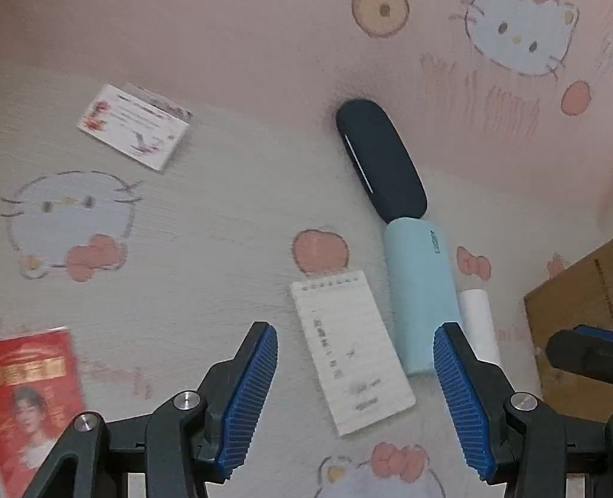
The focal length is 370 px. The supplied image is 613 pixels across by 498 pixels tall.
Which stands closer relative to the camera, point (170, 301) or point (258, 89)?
point (170, 301)

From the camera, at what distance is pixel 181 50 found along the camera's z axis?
34.3 cm

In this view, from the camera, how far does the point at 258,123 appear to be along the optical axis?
1.266 ft

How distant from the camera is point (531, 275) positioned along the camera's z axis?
0.434 metres

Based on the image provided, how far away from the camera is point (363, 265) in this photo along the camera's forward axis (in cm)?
34.9

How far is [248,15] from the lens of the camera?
0.328m

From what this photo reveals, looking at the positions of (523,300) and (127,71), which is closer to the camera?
(127,71)

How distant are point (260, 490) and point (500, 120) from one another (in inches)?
20.66

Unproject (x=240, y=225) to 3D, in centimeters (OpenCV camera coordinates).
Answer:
(-5.9, -2.1, 32.3)

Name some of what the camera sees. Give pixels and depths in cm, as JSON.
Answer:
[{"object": "bedsheet", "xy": [226, 270], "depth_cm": 29.9}]

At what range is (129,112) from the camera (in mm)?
313

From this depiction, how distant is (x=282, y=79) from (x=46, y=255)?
11.83 inches

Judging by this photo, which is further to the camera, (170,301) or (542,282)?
(542,282)

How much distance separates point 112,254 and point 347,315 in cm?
20.3

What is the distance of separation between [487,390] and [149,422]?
0.083m

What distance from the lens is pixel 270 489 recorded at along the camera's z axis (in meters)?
0.222

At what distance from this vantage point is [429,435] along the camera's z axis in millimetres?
280

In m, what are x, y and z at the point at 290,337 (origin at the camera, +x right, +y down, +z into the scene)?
(-0.014, 0.071, 0.289)
